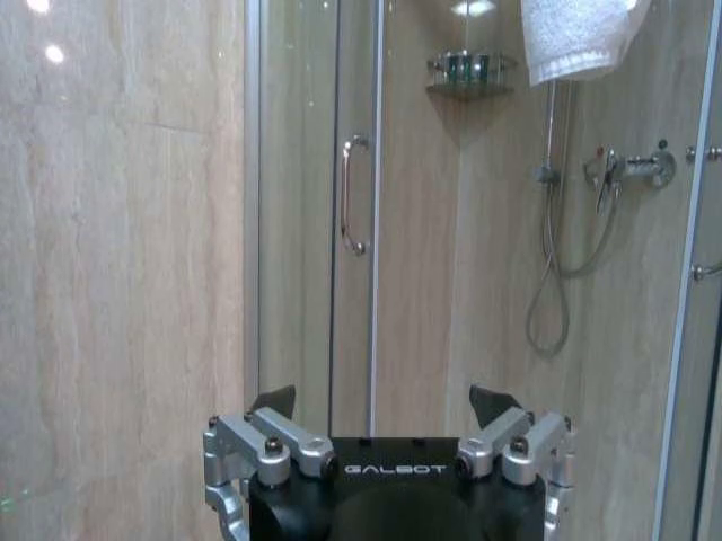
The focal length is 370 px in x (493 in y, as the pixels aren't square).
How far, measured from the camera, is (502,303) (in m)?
1.309

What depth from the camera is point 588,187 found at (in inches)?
42.30

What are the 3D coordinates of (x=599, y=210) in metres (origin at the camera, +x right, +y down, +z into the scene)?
(0.676, -0.143, 1.050)

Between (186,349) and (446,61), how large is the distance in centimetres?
109.9

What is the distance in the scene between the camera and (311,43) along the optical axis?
36.46 inches

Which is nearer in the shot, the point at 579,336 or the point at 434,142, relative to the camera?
the point at 579,336

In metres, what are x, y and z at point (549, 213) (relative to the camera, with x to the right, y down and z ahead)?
(0.586, -0.149, 1.159)

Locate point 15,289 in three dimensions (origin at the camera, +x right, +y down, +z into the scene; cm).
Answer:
(-67.6, 1.9, 69.5)

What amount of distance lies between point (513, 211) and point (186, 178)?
3.365 feet

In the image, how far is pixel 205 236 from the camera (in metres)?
0.887

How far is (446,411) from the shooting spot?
1.529 meters

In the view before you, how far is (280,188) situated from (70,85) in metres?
0.453

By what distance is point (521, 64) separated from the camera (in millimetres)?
1211

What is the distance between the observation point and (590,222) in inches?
42.12

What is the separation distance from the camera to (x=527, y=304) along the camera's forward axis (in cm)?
123.2

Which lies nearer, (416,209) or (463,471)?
(463,471)

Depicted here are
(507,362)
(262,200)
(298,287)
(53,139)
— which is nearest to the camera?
(53,139)

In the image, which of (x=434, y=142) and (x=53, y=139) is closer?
(x=53, y=139)

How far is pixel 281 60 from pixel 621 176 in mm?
922

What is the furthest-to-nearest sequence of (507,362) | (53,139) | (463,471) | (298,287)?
1. (507,362)
2. (298,287)
3. (53,139)
4. (463,471)

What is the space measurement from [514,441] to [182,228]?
0.878 metres

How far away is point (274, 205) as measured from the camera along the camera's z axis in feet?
3.170

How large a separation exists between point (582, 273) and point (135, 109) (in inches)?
47.82
